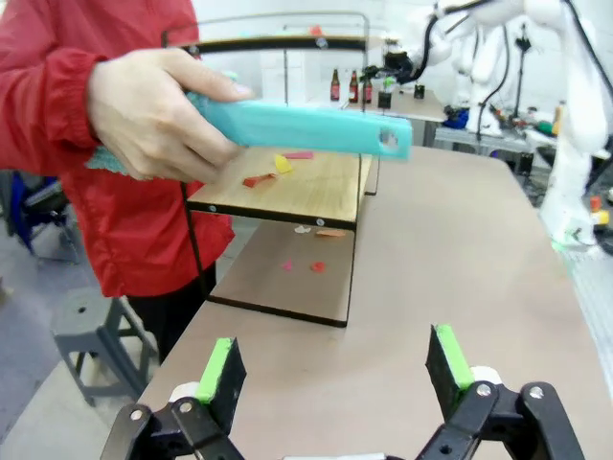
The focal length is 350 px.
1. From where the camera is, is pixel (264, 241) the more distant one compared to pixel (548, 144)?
No
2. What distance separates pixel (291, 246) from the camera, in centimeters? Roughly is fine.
60
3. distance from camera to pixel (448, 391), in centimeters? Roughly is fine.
10
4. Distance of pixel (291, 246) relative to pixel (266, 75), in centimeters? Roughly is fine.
178
